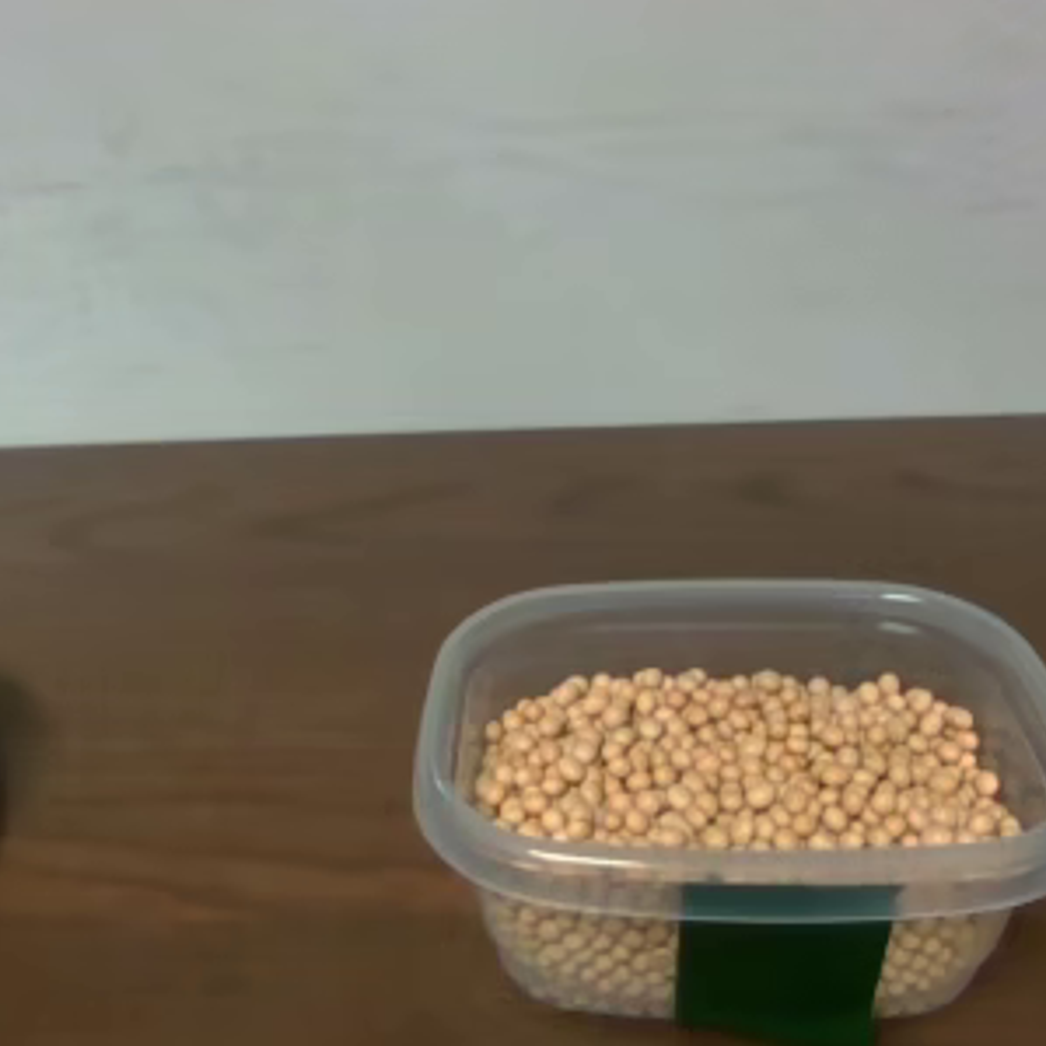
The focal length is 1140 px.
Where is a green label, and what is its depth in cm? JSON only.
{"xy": [771, 977], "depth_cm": 26.5}
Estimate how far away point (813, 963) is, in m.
0.258
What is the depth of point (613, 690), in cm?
32.3
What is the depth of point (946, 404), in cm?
60.0
